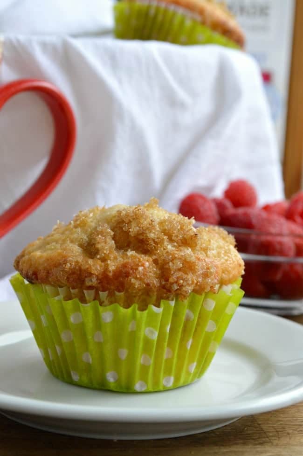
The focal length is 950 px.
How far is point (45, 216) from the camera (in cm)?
42.7
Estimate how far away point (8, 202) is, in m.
0.406
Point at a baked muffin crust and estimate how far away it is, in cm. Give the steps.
Position in the image: (133, 254)
Endpoints: (21, 252), (239, 256)
Apparent span = sqrt((239 - 21)^2 + (256 - 252)^2) = 218 px
Actual span: about 6.8 cm
Depth = focal length * actual span / apparent span = 950 * 6.8 / 218 = 29.6 cm
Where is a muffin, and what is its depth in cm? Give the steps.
Position in the image: (130, 297)
Endpoints: (20, 301), (242, 292)
Apparent span = sqrt((242 - 20)^2 + (301 - 292)^2) = 222 px
Actual span: about 7.0 cm
Depth = focal length * actual span / apparent span = 950 * 7.0 / 222 = 30.0 cm
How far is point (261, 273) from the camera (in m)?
0.400
